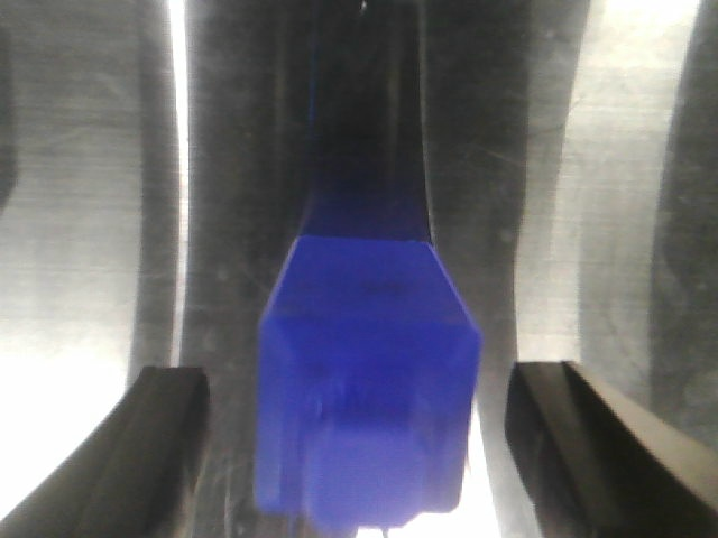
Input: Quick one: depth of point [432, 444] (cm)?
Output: 9.8 cm
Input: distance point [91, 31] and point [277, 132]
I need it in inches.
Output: 2.3 in
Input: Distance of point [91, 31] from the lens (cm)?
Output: 16.0 cm
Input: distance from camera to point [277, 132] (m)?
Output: 0.167 m
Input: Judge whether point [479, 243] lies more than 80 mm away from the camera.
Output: yes
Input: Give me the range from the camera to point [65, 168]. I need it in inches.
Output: 6.7 in
